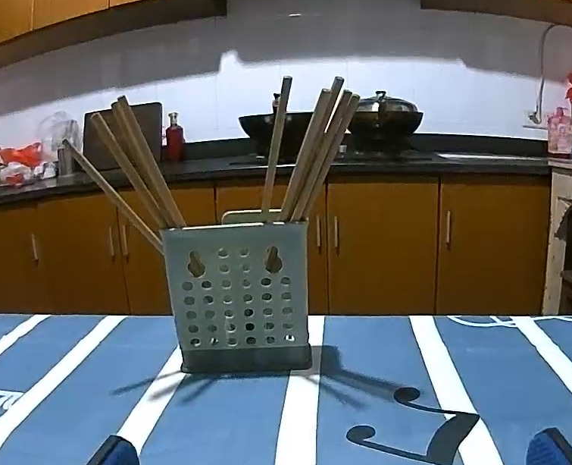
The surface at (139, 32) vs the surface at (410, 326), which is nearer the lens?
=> The surface at (410, 326)
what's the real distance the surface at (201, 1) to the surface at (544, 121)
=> 5.4 ft
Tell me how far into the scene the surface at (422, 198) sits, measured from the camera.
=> 5.0 ft
